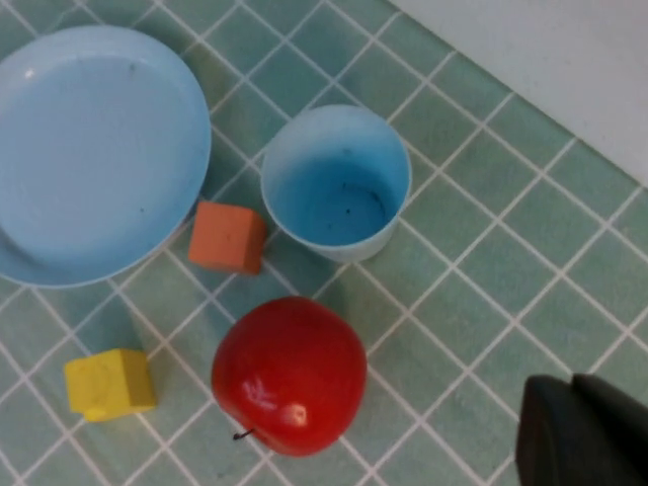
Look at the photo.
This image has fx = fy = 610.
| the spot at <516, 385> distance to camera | 37.2 centimeters |
